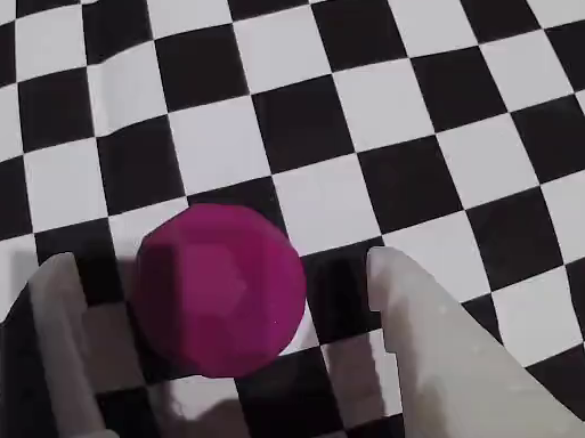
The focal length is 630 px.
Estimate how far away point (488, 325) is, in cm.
13.2
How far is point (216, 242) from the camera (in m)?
0.107
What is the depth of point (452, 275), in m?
0.136
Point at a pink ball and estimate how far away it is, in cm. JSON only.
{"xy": [218, 298], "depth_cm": 10.3}
